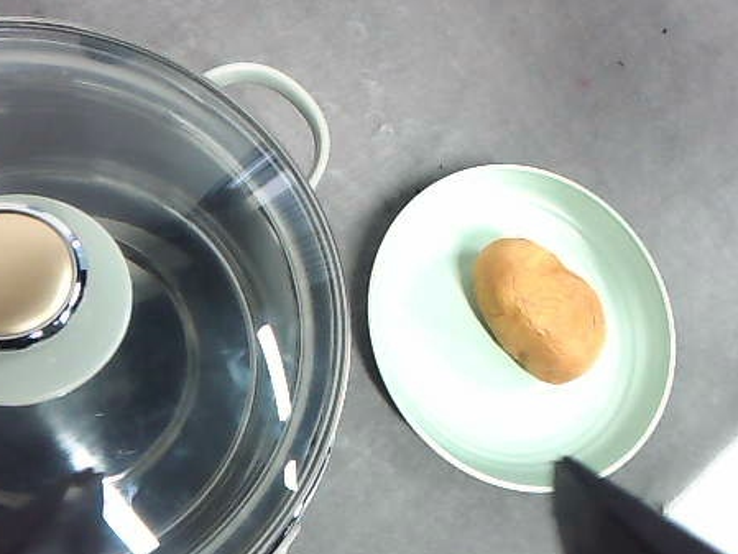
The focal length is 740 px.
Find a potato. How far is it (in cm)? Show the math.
Location: (539, 309)
Endpoints: (481, 251), (593, 363)
Apparent size = sqrt((593 - 481)^2 + (363 - 251)^2) = 158 px
True size: about 9.3 cm
Distance from the camera = focal length * true size / apparent size = 740 * 9.3 / 158 = 43.6 cm
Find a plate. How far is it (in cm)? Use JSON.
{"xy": [492, 418], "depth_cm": 45.8}
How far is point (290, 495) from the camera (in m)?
0.288
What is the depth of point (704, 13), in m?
0.587
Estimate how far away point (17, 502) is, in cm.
35.3
